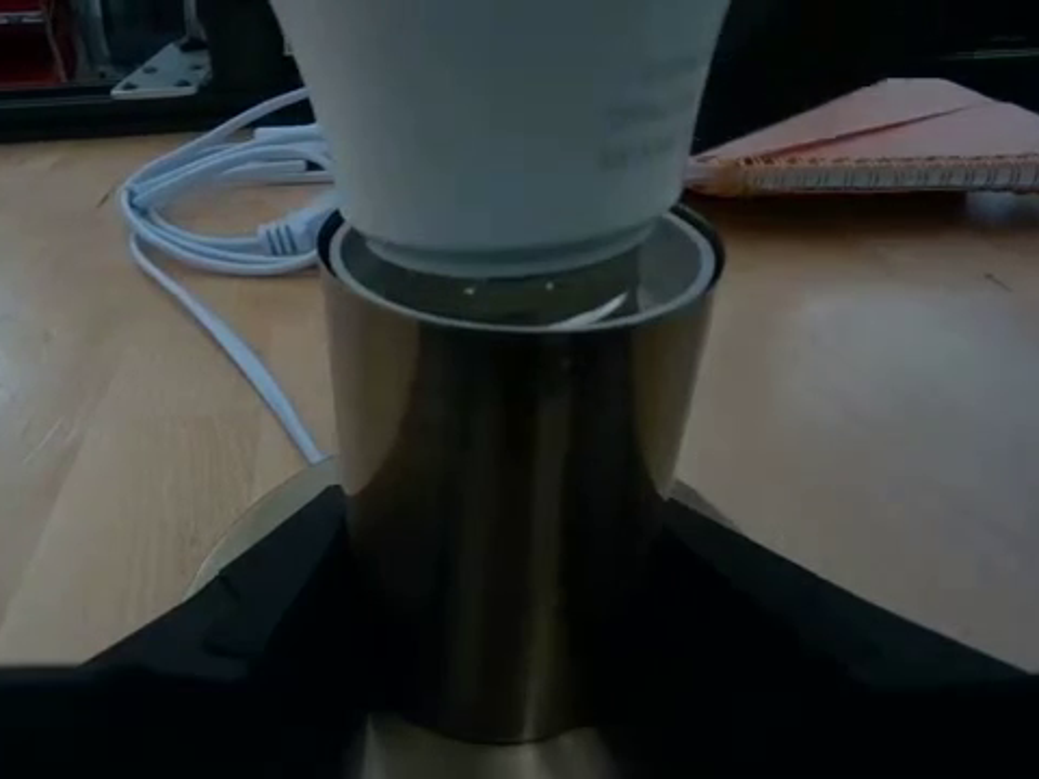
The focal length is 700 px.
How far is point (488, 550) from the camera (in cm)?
7.2
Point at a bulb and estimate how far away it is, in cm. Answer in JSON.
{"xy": [509, 109], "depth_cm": 5.2}
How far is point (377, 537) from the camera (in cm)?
7.9
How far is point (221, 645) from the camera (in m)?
0.061
